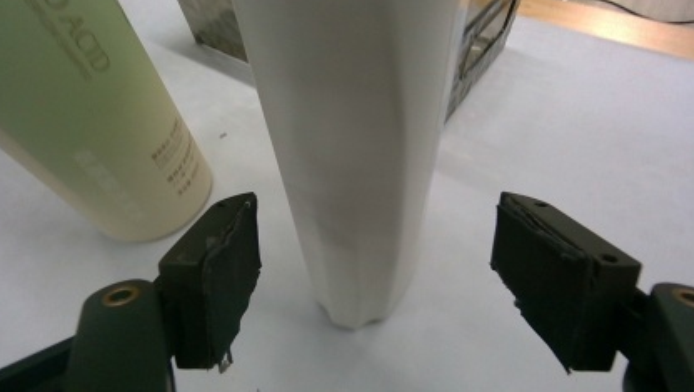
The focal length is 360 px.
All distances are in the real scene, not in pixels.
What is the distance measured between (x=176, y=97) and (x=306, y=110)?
25.5 cm

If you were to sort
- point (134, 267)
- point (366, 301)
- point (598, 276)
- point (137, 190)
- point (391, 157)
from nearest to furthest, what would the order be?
point (598, 276), point (391, 157), point (366, 301), point (137, 190), point (134, 267)

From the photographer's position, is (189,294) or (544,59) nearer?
(189,294)

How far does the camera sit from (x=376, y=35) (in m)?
0.079

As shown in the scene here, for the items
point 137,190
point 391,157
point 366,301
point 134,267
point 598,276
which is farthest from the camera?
point 134,267

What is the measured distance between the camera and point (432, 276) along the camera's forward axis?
0.670 feet

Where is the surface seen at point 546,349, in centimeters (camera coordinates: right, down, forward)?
(9.9, 7.6, 18.0)

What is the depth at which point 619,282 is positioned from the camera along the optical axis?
66mm

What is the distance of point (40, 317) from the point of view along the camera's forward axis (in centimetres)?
20.0

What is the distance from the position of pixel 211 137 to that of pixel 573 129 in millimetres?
267

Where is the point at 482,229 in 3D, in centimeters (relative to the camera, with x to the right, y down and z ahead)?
(8.2, 2.0, 22.0)

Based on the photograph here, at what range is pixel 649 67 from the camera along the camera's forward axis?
0.978 feet

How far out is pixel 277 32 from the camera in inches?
3.19

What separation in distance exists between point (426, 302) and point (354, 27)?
0.157 metres

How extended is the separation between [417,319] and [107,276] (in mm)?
181

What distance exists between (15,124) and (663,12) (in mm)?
2031

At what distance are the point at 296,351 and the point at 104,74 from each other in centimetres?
15.4

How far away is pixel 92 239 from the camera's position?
0.227 m

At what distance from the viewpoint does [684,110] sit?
0.881 feet

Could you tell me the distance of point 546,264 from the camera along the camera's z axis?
7.7 cm

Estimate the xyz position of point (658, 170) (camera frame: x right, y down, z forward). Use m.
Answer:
(0.205, -0.017, 0.238)

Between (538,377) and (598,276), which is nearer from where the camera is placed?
(598,276)
